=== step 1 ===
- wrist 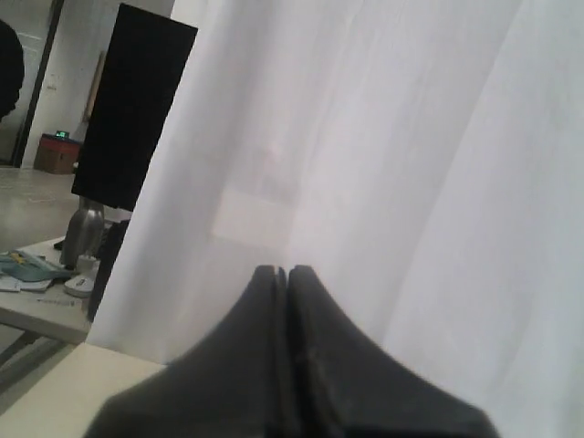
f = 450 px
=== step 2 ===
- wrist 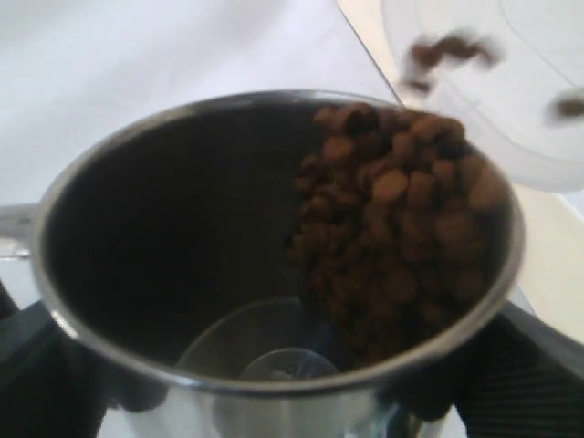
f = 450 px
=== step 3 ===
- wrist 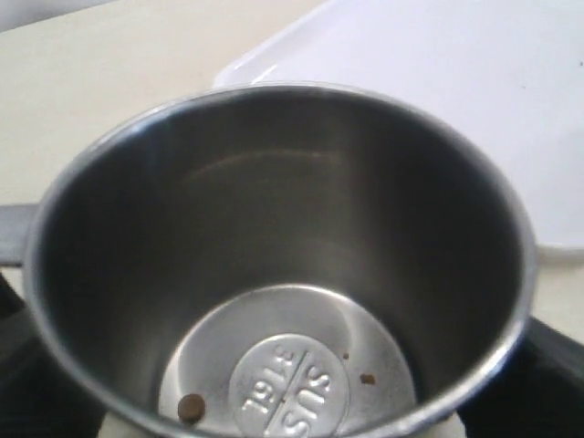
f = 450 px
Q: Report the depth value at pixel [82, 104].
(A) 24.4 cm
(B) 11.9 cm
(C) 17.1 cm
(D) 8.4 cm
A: A
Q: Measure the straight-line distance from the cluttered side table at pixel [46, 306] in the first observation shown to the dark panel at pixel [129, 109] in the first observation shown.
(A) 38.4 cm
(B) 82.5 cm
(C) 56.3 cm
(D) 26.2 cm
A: A
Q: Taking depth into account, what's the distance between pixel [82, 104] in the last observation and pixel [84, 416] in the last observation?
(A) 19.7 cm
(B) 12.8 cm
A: A
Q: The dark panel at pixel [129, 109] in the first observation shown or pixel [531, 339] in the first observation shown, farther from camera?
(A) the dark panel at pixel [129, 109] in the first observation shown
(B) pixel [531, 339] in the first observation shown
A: A
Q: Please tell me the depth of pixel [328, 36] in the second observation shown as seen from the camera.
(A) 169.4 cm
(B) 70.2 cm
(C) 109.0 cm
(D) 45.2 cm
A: D
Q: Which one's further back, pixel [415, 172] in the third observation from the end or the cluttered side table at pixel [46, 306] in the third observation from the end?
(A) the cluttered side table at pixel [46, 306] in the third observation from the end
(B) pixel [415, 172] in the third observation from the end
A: A
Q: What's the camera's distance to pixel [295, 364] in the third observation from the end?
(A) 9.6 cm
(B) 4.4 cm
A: A
